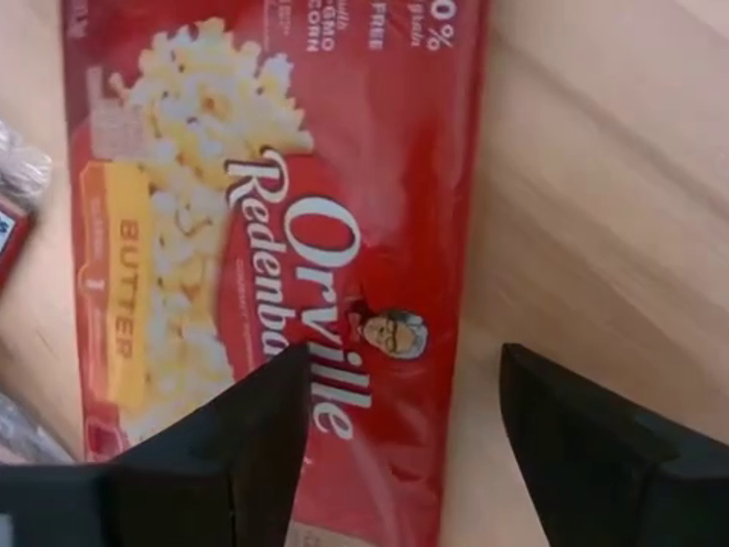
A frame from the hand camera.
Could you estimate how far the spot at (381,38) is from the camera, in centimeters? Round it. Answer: 9 cm
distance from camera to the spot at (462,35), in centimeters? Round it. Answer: 9 cm
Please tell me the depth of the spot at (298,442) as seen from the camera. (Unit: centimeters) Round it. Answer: 9 cm
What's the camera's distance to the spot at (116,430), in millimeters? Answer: 129 mm
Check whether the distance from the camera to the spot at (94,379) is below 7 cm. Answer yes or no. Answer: no
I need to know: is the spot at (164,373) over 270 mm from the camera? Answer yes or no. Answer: no
